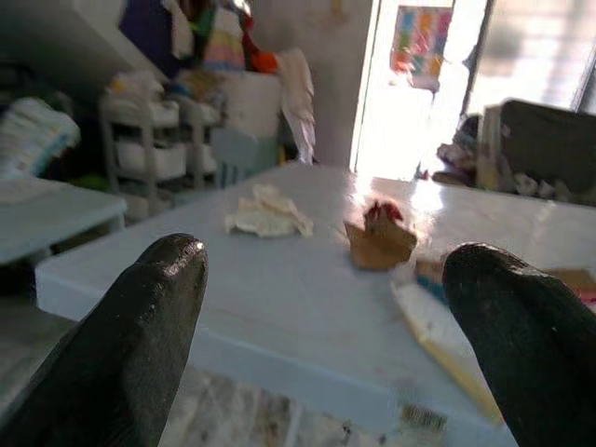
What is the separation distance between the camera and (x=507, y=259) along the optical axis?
0.09 m

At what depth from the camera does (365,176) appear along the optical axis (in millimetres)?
989

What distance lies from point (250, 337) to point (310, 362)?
5.7 centimetres

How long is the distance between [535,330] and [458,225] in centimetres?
65.7

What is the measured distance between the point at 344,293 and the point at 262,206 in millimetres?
224

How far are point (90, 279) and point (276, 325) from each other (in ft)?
0.65

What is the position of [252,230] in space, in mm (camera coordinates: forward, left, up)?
(527, 65, -10)

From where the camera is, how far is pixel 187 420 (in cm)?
109.4

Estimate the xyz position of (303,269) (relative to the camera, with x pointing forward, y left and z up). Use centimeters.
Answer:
(45.0, -0.4, -5.5)

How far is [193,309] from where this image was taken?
0.304 feet

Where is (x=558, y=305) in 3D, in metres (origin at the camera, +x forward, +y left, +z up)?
(0.068, -0.047, -0.015)

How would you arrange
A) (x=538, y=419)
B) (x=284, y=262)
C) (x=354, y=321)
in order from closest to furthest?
(x=538, y=419)
(x=354, y=321)
(x=284, y=262)

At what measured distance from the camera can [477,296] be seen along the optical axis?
0.289 feet

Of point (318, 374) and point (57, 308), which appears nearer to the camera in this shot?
point (318, 374)

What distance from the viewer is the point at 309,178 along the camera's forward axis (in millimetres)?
910

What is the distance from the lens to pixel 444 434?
0.26 m

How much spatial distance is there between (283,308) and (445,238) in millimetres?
345

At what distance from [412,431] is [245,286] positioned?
0.21 meters

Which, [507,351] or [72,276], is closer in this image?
[507,351]

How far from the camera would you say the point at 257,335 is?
324 mm

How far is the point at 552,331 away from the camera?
0.07 metres

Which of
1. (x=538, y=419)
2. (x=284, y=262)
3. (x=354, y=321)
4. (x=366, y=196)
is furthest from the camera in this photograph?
(x=366, y=196)
